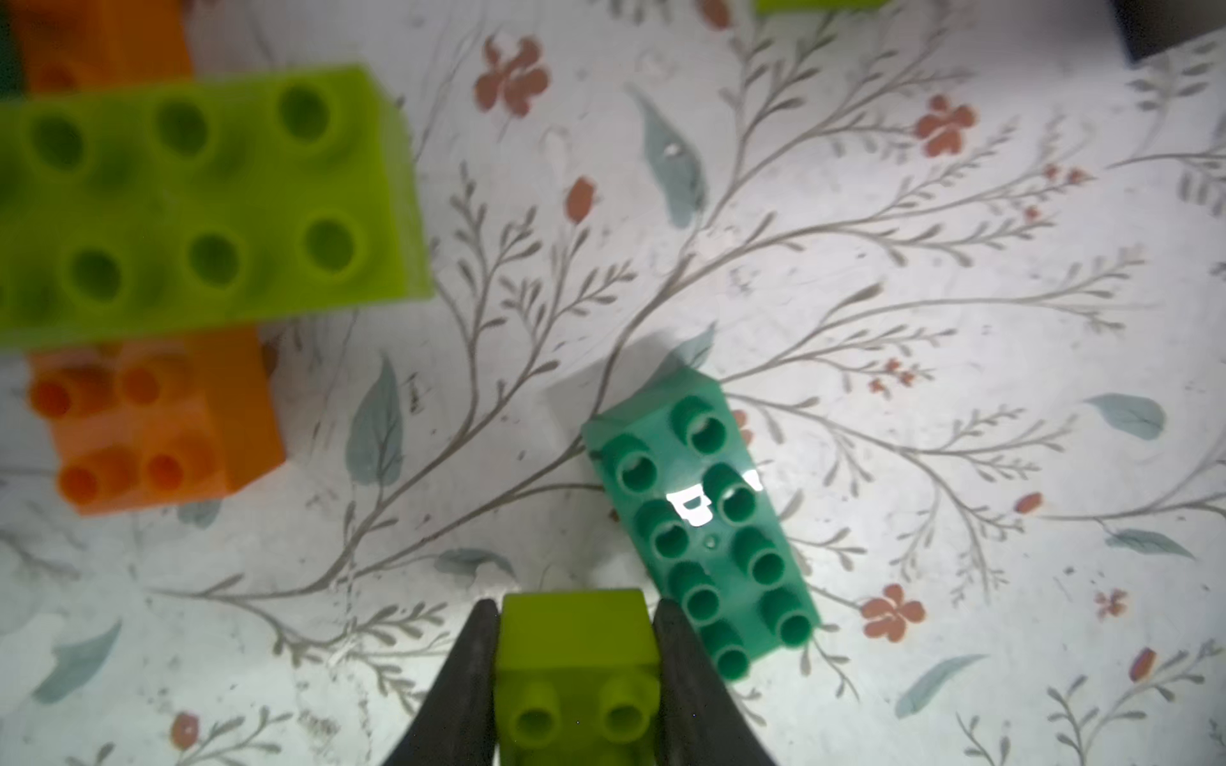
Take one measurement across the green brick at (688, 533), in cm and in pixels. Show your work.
Real span ≈ 3.1 cm
Opposite edges: (640, 556), (768, 496)
Span in pixels = √((768 - 640)² + (556 - 496)²) = 141 px
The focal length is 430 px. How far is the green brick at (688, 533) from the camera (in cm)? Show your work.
Distance from the camera = focal length × real span / span in pixels = 430 × 3.1 / 141 = 9.5 cm
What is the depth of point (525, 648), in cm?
7.6
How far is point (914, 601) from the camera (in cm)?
12.1
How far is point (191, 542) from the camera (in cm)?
10.8
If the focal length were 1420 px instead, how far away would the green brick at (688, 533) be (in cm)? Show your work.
Distance from the camera = focal length × real span / span in pixels = 1420 × 3.1 / 141 = 31.2 cm
